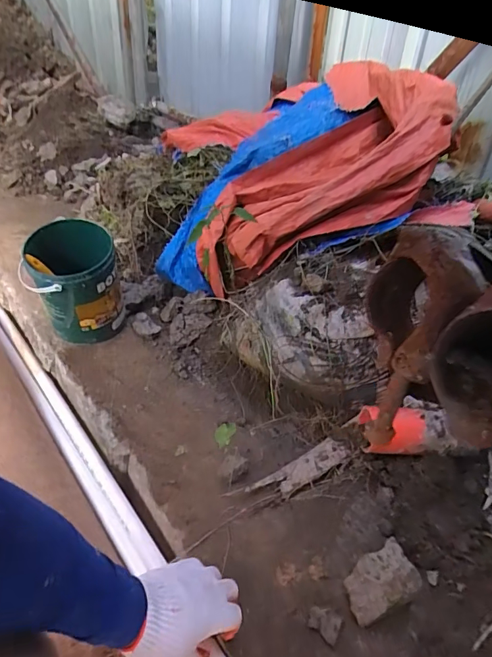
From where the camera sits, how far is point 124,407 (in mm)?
832

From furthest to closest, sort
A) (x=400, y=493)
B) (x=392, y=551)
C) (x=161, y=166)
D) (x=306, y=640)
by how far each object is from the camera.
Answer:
(x=161, y=166)
(x=400, y=493)
(x=392, y=551)
(x=306, y=640)

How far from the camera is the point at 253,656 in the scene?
53.6cm

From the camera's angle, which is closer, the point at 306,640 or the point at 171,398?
the point at 306,640

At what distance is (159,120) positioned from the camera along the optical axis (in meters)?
1.889

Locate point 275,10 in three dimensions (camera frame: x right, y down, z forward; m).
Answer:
(0.121, -1.305, 1.827)

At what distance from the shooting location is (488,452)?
71.4 cm

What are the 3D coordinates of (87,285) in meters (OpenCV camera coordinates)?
(-0.292, -0.080, 0.822)

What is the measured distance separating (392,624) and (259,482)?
10.09 inches

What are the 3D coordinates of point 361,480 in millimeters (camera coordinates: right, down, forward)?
(190, 249, 733)

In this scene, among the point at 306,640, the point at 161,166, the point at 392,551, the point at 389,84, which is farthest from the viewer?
the point at 161,166

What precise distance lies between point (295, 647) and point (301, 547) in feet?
0.426

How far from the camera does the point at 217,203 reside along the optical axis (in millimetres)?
995

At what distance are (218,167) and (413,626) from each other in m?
1.015

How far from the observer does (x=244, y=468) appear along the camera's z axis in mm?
732

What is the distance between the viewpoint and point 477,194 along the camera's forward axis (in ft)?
3.002

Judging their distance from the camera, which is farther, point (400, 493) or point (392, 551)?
point (400, 493)

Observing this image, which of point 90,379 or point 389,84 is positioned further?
point 389,84

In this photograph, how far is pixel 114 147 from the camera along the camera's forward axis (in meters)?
1.686

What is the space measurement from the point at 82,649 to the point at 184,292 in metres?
0.692

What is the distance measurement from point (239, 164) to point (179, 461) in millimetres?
665

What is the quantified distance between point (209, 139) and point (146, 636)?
1.091m

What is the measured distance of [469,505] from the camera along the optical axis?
0.705 m
